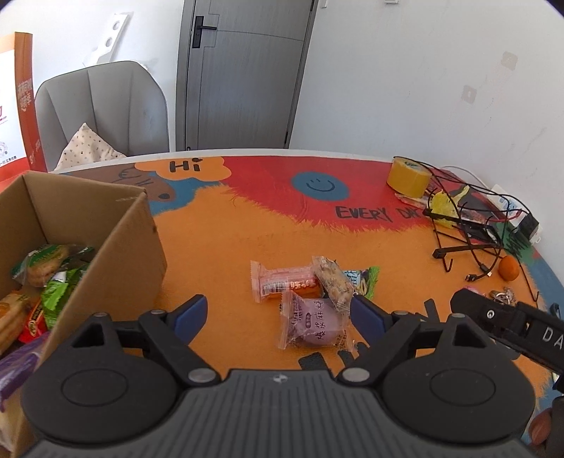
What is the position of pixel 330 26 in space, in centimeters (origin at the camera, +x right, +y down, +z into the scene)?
(30.8, -126.5, 118.5)

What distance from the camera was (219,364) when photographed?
0.580 ft

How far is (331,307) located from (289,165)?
0.304 metres

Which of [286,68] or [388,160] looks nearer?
[388,160]

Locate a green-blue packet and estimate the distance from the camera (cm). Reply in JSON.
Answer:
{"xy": [365, 280], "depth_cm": 23.5}

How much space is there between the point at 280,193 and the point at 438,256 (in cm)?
23.9

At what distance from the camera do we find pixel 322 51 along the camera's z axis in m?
1.330

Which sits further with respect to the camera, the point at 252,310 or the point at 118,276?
the point at 252,310

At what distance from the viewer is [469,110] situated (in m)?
0.585

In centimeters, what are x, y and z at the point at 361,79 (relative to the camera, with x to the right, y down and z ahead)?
(39.8, -76.0, 106.2)

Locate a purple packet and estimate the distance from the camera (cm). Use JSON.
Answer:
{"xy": [314, 322], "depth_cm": 19.1}

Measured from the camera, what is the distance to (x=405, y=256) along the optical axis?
30.8cm

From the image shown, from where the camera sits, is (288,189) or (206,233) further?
(288,189)

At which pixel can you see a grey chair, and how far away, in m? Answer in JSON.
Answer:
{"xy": [106, 109], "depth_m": 0.622}

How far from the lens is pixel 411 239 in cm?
33.9

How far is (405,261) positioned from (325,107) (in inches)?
54.09

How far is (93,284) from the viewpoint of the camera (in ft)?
0.342

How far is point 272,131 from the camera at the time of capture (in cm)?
188.7

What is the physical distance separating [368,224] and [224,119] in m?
1.663

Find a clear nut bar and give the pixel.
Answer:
[333, 280]

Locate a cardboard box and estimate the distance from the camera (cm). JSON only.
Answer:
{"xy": [130, 225], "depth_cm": 13.9}

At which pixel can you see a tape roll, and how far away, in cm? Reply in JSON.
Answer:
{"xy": [409, 178], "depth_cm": 41.8}

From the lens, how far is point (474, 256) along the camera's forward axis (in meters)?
0.318
